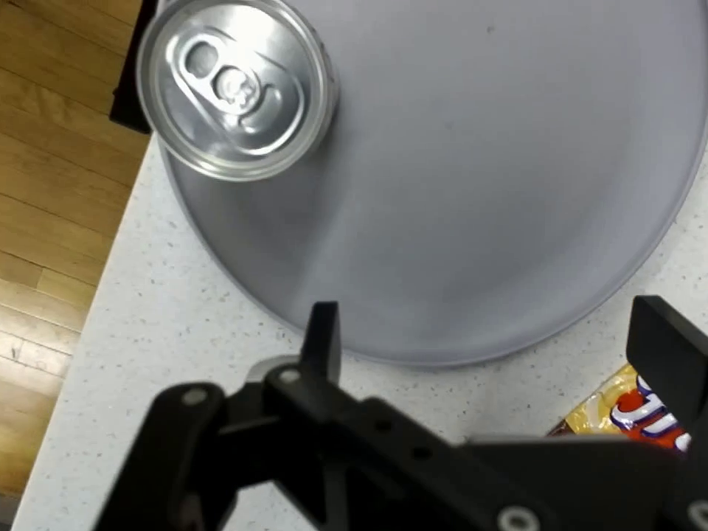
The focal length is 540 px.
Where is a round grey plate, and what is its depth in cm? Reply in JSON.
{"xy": [453, 243], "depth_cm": 28.7}
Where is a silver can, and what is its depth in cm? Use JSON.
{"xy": [238, 93], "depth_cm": 15.6}
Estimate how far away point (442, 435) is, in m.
0.326
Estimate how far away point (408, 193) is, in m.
0.277
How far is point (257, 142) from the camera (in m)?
0.160
